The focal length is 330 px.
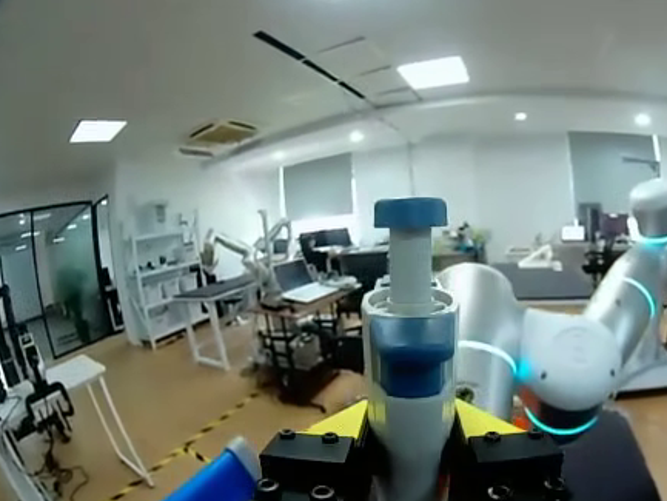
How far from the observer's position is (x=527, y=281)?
1856 mm

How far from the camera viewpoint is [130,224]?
403.0 cm

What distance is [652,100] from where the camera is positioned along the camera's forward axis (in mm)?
2044

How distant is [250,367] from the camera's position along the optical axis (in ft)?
9.679

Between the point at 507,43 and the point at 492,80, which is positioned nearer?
the point at 507,43

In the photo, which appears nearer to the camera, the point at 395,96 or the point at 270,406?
the point at 270,406

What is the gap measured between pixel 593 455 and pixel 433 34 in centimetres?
263.7

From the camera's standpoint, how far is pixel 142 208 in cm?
420.3

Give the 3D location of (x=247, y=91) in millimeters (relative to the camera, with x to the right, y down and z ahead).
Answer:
(-917, -1548, 2894)

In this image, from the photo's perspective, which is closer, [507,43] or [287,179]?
[507,43]

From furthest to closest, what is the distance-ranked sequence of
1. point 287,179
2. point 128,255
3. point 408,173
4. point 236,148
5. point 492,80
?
point 287,179 → point 408,173 → point 236,148 → point 128,255 → point 492,80

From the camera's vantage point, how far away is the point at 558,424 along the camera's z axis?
233 millimetres

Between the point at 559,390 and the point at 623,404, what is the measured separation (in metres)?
2.033

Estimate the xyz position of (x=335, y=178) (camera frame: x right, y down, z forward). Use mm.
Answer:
(-2, -1327, 5948)

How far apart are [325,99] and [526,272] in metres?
2.723

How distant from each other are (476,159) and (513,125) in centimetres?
83.0

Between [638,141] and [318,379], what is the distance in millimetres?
5674

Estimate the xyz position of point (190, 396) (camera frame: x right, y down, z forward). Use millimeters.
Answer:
(-1306, 1194, 2447)

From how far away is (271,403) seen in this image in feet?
7.414

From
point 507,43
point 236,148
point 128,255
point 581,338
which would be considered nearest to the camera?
point 581,338

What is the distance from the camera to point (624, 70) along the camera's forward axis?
1.794m

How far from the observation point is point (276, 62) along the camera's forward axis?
240.1 cm

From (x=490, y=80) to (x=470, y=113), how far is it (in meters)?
0.869
